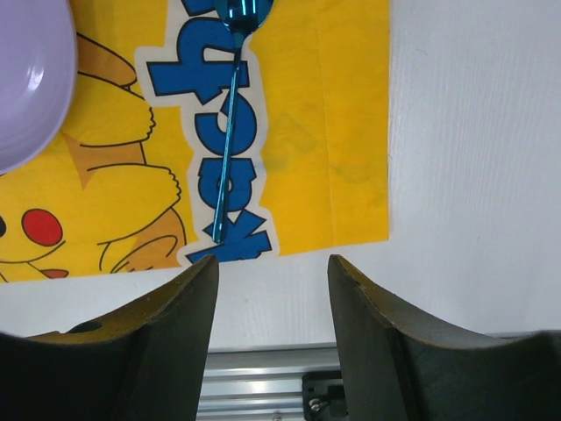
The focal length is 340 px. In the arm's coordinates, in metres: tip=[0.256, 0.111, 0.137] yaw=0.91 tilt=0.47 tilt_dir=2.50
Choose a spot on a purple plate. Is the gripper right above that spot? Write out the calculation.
Purple plate: at (38, 34)
Going straight down, the gripper lands at: (274, 177)
Error right in the image: about -0.150 m
Error up in the image: about 0.094 m
Image right, in the arm's axes = (cos(yaw), sin(yaw)) = (cos(0.91), sin(0.91)) = (0.614, 0.790)
Image up, in the arm's axes = (-sin(yaw), cos(yaw)) = (-0.790, 0.614)
Move = error right * image right + error up * image up = -0.150 * (0.614, 0.790) + 0.094 * (-0.790, 0.614) = (-0.166, -0.061) m
Target = tip + move = (0.256, 0.111) + (-0.166, -0.061) = (0.090, 0.050) m
Length of the move = sqrt((-0.166)^2 + (-0.061)^2) = 0.177 m
Lined up (within 0.02 m)? 0.177 >= 0.02, so no
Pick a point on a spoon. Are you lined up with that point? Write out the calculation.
Spoon: at (242, 17)
Going straight down, the gripper lands at: (274, 177)
Error right in the image: about -0.022 m
Error up in the image: about 0.106 m
Image right, in the arm's axes = (cos(yaw), sin(yaw)) = (cos(0.91), sin(0.91)) = (0.614, 0.790)
Image up, in the arm's axes = (-sin(yaw), cos(yaw)) = (-0.790, 0.614)
Move = error right * image right + error up * image up = -0.022 * (0.614, 0.790) + 0.106 * (-0.790, 0.614) = (-0.097, 0.048) m
Target = tip + move = (0.256, 0.111) + (-0.097, 0.048) = (0.159, 0.159) m
Length of the move = sqrt((-0.097)^2 + 0.048^2) = 0.108 m
Lined up (within 0.02 m)? 0.108 >= 0.02, so no
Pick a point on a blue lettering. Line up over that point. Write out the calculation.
Blue lettering: at (199, 76)
Going straight down, the gripper lands at: (274, 177)
Error right in the image: about -0.052 m
Error up in the image: about 0.070 m
Image right, in the arm's axes = (cos(yaw), sin(yaw)) = (cos(0.91), sin(0.91)) = (0.614, 0.790)
Image up, in the arm's axes = (-sin(yaw), cos(yaw)) = (-0.790, 0.614)
Move = error right * image right + error up * image up = -0.052 * (0.614, 0.790) + 0.070 * (-0.790, 0.614) = (-0.087, 0.002) m
Target = tip + move = (0.256, 0.111) + (-0.087, 0.002) = (0.169, 0.113) m
Length of the move = sqrt((-0.087)^2 + 0.002^2) = 0.087 m
Lined up already (within 0.02 m)? 0.087 >= 0.02, so no
